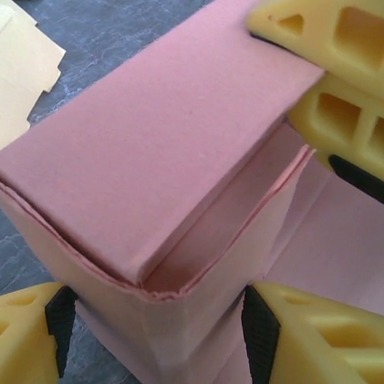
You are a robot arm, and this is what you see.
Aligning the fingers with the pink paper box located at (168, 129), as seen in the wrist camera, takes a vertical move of 5 cm up.
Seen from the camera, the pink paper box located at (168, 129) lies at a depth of 7 cm.
